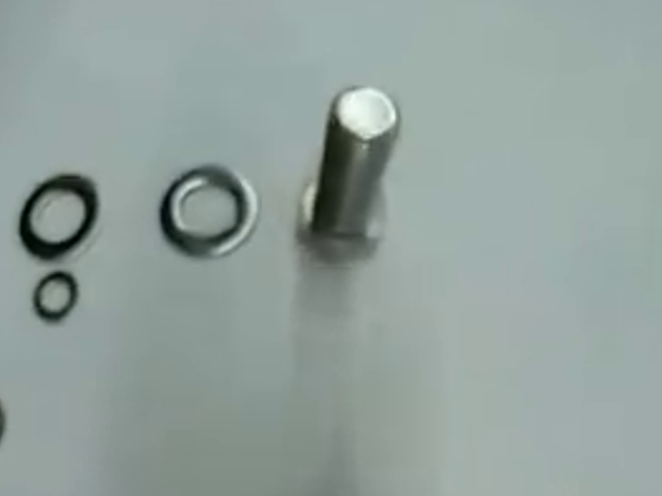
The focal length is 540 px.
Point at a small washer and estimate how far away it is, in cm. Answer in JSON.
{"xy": [202, 180], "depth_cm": 18.7}
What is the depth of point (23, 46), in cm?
19.9
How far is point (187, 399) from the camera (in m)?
0.17
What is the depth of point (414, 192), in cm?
19.5
